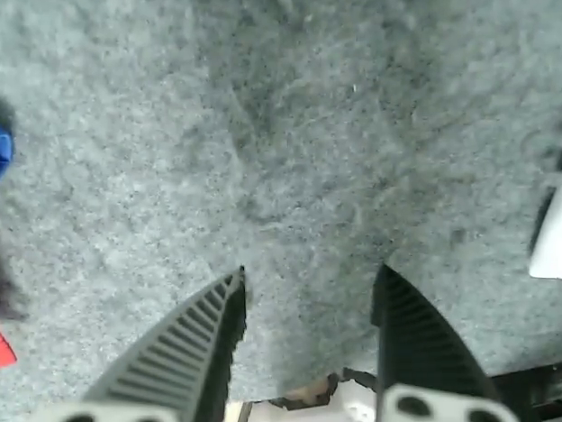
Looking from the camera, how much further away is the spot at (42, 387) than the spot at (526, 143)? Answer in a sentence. With the spot at (526, 143) set to zero depth, the spot at (42, 387) sits at 6.5 centimetres.
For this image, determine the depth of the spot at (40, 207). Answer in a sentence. Relative to the camera, the spot at (40, 207) sits at a depth of 16.3 centimetres.
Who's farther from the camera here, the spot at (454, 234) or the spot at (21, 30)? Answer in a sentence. For the spot at (454, 234) versus the spot at (21, 30), the deeper object is the spot at (454, 234).
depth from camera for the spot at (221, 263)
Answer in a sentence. The scene depth at the spot at (221, 263) is 18.3 centimetres.
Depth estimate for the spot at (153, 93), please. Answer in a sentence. Along the camera's viewing axis, the spot at (153, 93) is 14.1 centimetres out.
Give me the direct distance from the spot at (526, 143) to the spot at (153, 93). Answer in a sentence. A straight line from the spot at (526, 143) to the spot at (153, 93) would be 14.4 centimetres long.
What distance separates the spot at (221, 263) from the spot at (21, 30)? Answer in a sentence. From the spot at (221, 263) to the spot at (21, 30) it is 11.2 centimetres.
